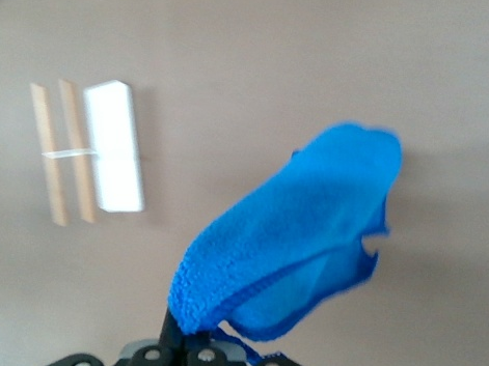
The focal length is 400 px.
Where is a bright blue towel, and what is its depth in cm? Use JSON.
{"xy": [283, 250], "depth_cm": 15.0}
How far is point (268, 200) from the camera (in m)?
0.170
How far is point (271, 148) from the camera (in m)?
0.589
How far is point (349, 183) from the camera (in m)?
0.183
